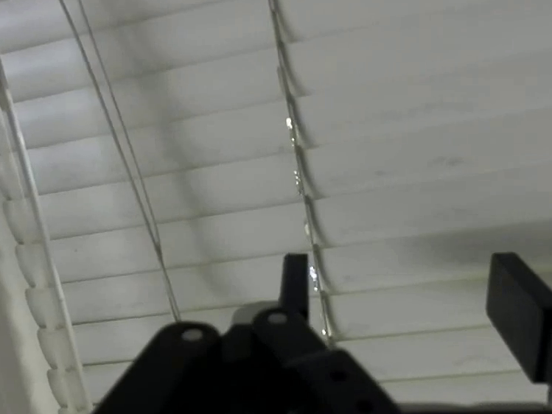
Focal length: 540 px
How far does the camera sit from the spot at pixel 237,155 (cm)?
20.7 cm
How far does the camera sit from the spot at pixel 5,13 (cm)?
21.6 cm
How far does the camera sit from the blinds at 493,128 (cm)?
18.5 cm
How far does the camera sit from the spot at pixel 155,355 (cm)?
11.0 cm
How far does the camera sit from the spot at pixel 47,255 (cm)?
23.4 cm
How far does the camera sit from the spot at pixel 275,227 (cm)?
20.9 cm
